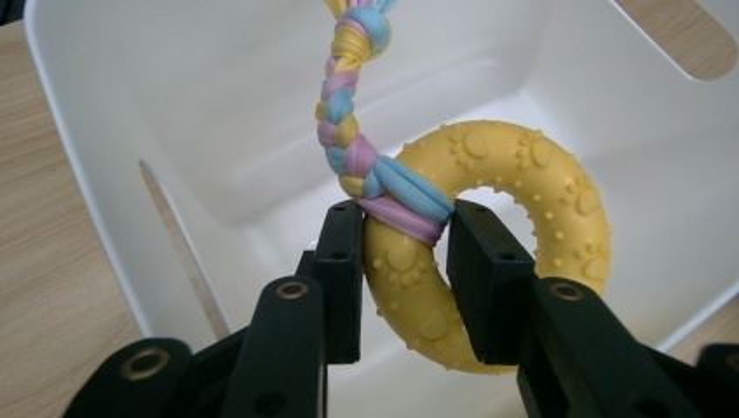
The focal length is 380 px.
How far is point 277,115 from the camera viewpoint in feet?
0.77

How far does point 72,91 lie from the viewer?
4.12 inches

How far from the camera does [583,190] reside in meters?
0.08

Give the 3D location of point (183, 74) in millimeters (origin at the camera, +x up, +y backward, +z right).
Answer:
(63, -173, -86)

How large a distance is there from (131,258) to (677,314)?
0.956 ft

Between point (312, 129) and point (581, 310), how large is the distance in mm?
216

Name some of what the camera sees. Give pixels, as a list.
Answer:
- braided rope (349,112)
- yellow ring toy (426,309)

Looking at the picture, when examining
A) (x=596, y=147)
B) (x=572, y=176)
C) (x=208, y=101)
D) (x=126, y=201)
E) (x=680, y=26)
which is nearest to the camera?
(x=572, y=176)

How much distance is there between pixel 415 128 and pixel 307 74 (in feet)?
0.28

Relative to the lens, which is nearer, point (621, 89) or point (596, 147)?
point (621, 89)

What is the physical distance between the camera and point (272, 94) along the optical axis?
0.717ft

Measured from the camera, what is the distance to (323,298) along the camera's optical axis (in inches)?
2.62

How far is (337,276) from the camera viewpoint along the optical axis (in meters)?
0.07

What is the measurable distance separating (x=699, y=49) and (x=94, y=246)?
48.7cm

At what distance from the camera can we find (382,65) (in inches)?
9.93

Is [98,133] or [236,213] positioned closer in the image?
[98,133]

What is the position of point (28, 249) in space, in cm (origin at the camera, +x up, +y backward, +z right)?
(-2.4, -22.0, -20.0)

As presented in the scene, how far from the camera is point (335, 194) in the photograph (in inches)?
9.78
